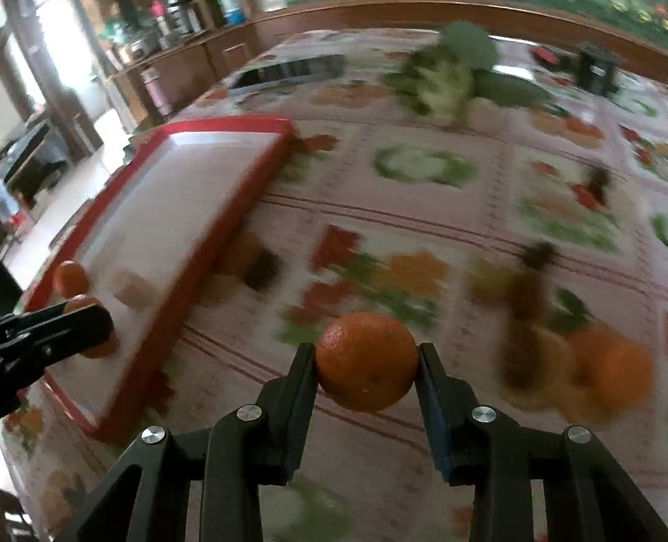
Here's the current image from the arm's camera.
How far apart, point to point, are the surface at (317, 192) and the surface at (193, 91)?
1.499 metres
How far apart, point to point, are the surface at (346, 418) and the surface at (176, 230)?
0.205 metres
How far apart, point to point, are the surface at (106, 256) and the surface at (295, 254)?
0.202 metres
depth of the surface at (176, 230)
0.254 metres
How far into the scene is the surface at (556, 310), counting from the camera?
0.151 metres
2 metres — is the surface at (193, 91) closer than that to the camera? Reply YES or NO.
YES
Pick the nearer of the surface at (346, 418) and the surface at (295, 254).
the surface at (346, 418)
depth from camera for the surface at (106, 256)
0.261 metres
